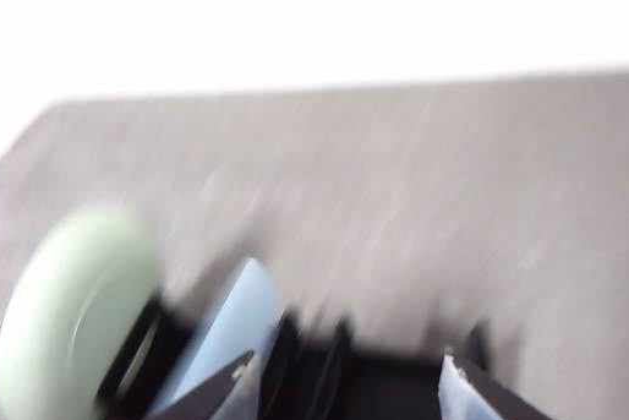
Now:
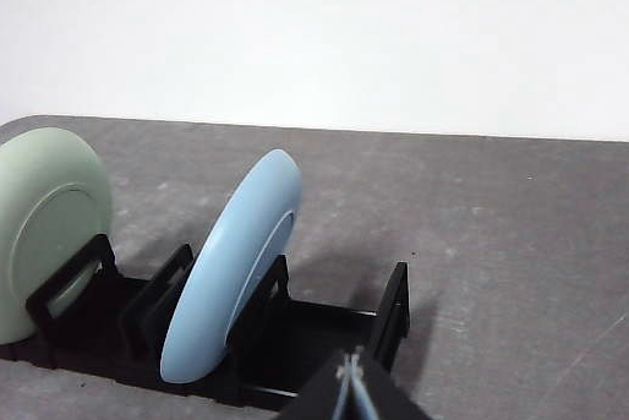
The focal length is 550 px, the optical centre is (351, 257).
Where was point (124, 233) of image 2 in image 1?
[178, 255]
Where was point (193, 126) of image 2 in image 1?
[226, 99]
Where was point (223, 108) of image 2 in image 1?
[254, 74]
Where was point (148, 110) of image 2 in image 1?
[176, 85]
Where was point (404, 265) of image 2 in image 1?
[484, 324]
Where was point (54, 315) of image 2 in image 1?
[127, 388]
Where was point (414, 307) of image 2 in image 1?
[497, 339]
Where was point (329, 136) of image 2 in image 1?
[376, 95]
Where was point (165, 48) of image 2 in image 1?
[179, 17]
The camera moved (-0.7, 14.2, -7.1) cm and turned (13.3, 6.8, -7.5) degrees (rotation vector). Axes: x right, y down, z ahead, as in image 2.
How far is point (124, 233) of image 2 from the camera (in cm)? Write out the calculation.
Same point in image 1: (178, 255)
Lens distortion: small
Corrected for the turn = (178, 255) rotated by (-13.3, -6.8, 7.5) degrees = (91, 359)
Disparity in y = 359 - 233 = 126 px
Pixels from centre = 359 - 257 = 102 px
Depth = (focal length · move down - pixels from centre · move ahead) / disparity = (550 · 14.2 - 102 · (-7.1)) / 126 = (7810 - (-724.2)) / 126 = 8534.2 / 126 = 67.7 cm
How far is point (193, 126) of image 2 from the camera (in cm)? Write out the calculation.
Same point in image 1: (226, 99)
Lens distortion: small
Corrected for the turn = (226, 99) rotated by (-13.3, -6.8, 7.5) degrees = (175, 209)
Disparity in y = 209 - 126 = 83 px
Pixels from centre = 209 - 257 = -48 px
Depth = (focal length · move down - pixels from centre · move ahead) / disparity = (550 · 14.2 - (-48) · (-7.1)) / 83 = (7810 - 340.8) / 83 = 7469.2 / 83 = 90.0 cm
